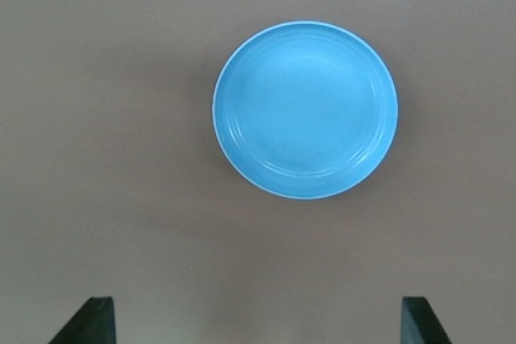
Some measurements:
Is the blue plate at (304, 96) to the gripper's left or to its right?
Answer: right
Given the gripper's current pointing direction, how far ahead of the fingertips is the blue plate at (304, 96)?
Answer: approx. 376 mm
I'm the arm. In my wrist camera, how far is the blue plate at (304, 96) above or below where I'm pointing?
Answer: up by 60 mm
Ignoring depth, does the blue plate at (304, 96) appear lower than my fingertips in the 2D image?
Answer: no
